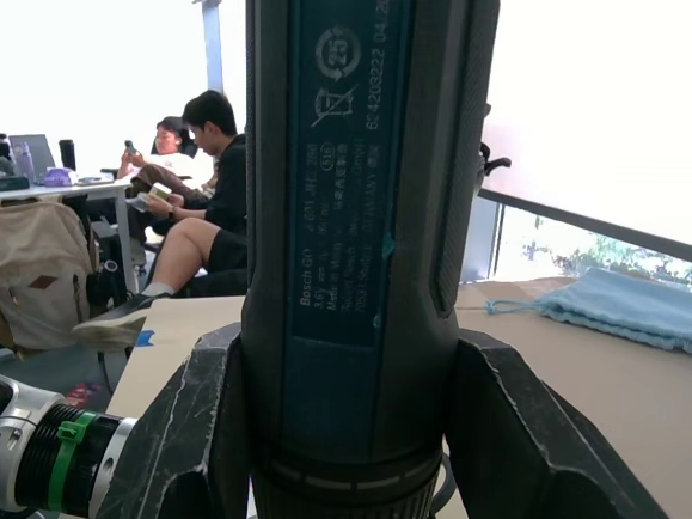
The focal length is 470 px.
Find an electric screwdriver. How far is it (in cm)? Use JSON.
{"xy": [366, 116], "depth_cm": 6.1}
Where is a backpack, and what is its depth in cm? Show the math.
Location: (29, 278)
Edge pixels: (25, 204), (45, 348)
Apparent size = sqrt((45 - 25)^2 + (348 - 204)^2) = 145 px
Real size: about 38.9 cm
Depth = focal length * real size / apparent size = 470 * 38.9 / 145 = 126.1 cm
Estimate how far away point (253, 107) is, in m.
0.07
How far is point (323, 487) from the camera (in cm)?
8.0
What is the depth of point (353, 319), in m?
0.07
